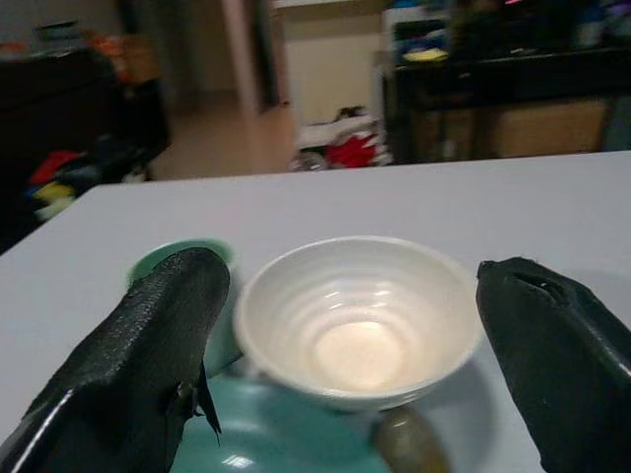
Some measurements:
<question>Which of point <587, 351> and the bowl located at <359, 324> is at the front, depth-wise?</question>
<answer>point <587, 351></answer>
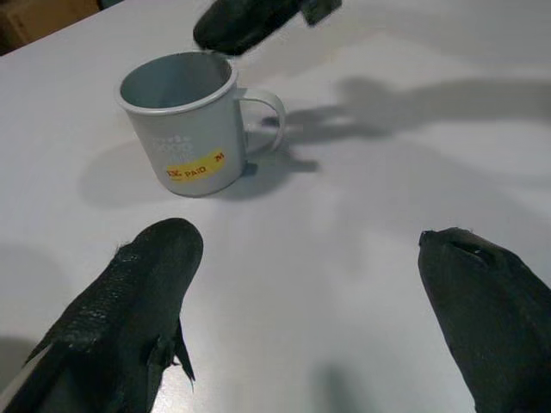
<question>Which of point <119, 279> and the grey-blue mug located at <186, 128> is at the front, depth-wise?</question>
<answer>point <119, 279></answer>
